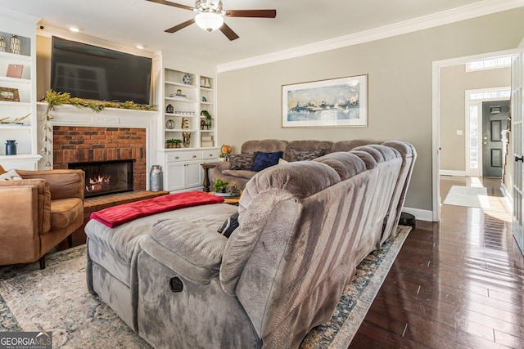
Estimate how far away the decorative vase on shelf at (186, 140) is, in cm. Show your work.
Opposite edges: (186, 131), (185, 147)
True size: about 31.6 cm
Size in pixels = sqrt((186 - 185)^2 + (147 - 131)^2) = 16 px
Focal length: about 300 px
Depth = focal length * true size / size in pixels = 300 * 31.6 / 16 = 592.5 cm
